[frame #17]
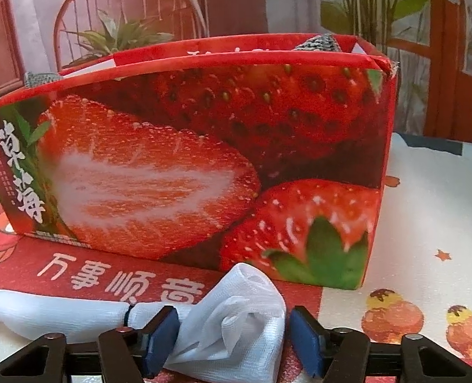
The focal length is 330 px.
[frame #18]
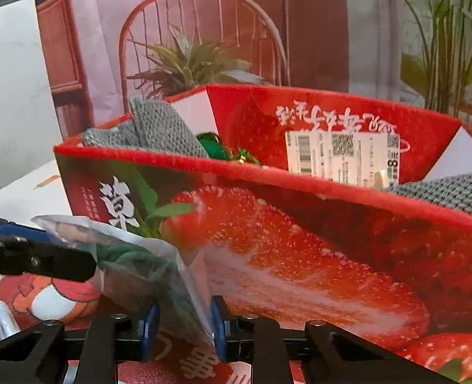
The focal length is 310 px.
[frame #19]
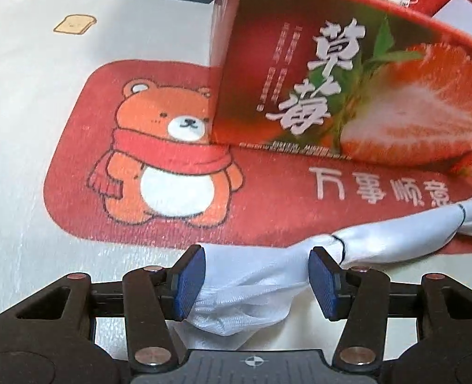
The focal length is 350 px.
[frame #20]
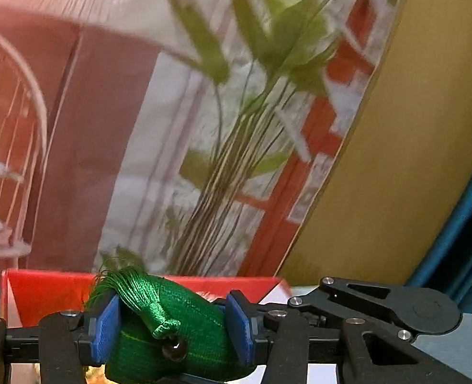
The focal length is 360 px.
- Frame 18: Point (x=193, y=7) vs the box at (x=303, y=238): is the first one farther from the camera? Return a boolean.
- true
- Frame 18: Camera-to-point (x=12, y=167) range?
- Looks like 96.8 centimetres.
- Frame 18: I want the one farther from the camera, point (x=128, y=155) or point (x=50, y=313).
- Looks like point (x=50, y=313).
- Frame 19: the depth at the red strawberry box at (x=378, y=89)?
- 20.4 centimetres.
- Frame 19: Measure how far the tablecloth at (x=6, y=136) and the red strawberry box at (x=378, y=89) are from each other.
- I get 26.0 centimetres.
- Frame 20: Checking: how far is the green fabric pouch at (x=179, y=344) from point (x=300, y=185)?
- Roughly 57.3 centimetres.
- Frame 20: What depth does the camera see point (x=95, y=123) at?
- 45.1 centimetres or so.
